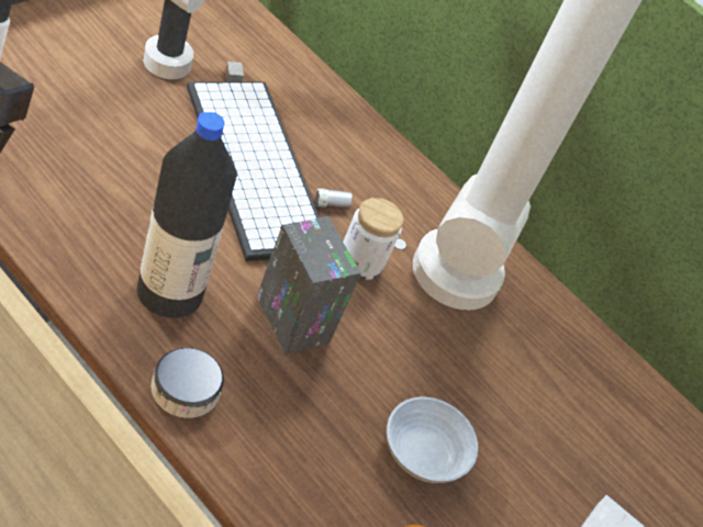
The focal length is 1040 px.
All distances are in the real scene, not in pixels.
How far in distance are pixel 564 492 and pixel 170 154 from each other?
2.176ft

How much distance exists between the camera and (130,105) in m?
1.59

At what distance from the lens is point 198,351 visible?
4.251 ft

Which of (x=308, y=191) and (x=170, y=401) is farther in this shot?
(x=308, y=191)

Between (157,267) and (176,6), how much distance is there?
18.66 inches

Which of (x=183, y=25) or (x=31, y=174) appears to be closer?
(x=31, y=174)

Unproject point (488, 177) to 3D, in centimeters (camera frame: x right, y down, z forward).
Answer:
(18.1, -11.4, 137.4)

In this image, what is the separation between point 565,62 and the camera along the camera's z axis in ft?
3.98

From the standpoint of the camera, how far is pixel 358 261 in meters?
1.46

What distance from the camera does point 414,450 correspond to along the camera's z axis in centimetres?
132.8

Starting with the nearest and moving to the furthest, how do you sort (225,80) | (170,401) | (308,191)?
(170,401)
(308,191)
(225,80)

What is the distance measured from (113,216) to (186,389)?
12.32 inches

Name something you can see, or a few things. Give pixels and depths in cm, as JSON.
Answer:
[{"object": "keyboard", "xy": [257, 163], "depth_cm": 156.5}, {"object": "bottle", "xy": [187, 221], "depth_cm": 122.1}, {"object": "box", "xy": [308, 283], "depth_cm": 127.7}]

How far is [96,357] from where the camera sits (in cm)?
129.2

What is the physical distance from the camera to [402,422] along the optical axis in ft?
4.40

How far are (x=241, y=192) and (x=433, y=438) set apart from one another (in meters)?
0.46

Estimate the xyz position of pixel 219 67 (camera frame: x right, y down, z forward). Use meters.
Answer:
(-0.216, -0.320, 1.707)

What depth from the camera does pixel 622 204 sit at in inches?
66.56
